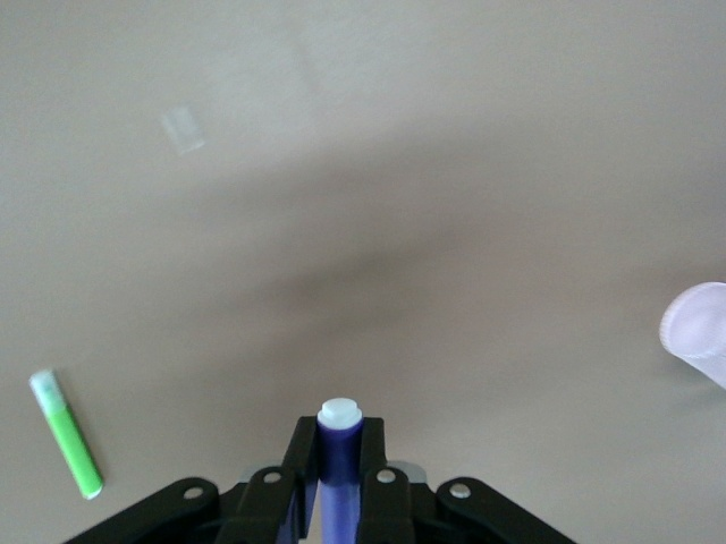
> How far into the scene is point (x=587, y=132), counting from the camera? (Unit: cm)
Close to 34.4 cm.
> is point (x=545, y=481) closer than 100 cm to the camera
Yes
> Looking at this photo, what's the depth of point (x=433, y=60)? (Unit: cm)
Roughly 31.5 cm.
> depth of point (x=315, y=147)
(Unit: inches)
It's about 12.9 in away.
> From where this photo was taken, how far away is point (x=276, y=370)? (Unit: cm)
Approximately 38.9 cm.
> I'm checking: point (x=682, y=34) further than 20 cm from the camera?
Yes
